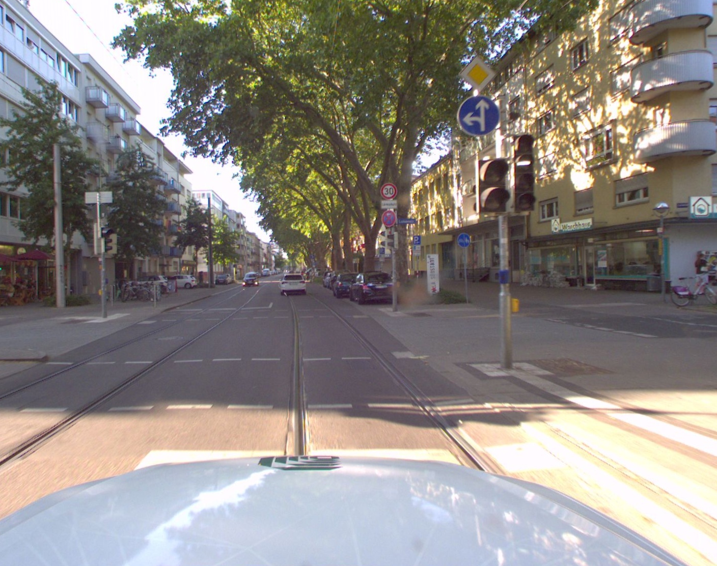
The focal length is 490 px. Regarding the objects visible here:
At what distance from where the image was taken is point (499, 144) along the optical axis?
24.8 ft

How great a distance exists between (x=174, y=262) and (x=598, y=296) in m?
52.9

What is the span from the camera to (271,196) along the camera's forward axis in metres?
57.8

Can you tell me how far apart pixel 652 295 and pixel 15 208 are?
28.4 metres

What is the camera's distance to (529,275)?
1352 inches

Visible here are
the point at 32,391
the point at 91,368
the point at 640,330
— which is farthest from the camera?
the point at 640,330

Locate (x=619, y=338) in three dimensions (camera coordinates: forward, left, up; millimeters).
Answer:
(10785, -5125, -1079)

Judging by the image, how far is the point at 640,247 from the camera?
3436 cm

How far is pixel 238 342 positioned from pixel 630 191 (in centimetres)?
2414

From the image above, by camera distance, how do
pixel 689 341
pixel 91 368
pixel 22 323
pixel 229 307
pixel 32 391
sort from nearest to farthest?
pixel 32 391, pixel 91 368, pixel 689 341, pixel 22 323, pixel 229 307

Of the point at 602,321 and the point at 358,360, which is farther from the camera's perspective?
the point at 602,321

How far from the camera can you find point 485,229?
42.7 metres

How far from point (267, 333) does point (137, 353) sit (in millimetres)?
3556

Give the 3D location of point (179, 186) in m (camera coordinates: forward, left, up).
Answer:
(60.28, 23.19, 12.28)

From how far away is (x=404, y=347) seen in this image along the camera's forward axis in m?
9.78

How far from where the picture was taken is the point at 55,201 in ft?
71.8

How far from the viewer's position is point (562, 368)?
767cm

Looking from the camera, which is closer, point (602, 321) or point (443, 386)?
point (443, 386)

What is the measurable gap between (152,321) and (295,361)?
31.3ft

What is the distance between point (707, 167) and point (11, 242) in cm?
3432

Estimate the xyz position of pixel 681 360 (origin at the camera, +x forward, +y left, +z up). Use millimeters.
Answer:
(8172, -4731, -1132)

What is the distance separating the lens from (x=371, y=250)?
127 feet

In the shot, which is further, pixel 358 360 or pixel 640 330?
pixel 640 330
